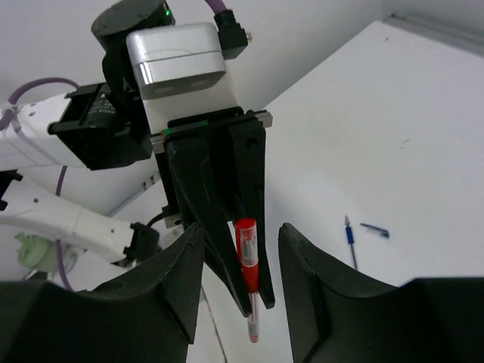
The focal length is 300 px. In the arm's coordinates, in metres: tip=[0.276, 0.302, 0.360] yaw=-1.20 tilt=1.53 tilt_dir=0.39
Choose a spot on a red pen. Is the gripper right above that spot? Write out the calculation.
Red pen: at (246, 226)
Spot straight below the gripper: (371, 345)
Error right in the image ≈ -0.011 m
Error up in the image ≈ 0.017 m
Image right, in the arm's axes = (cos(yaw), sin(yaw)) = (cos(-1.20), sin(-1.20)) = (0.362, -0.932)
Image up, in the arm's axes = (-sin(yaw), cos(yaw)) = (0.932, 0.362)
Move = error right · image right + error up · image up = -0.011 · (0.362, -0.932) + 0.017 · (0.932, 0.362) = (0.012, 0.016) m
New position = tip + move = (0.276, 0.302) + (0.012, 0.016) = (0.288, 0.318) m
Distance to move = √(0.012² + 0.016²) = 0.02000 m
Lined up (within 0.02 m)? 0.02000 ≥ 0.02, so no
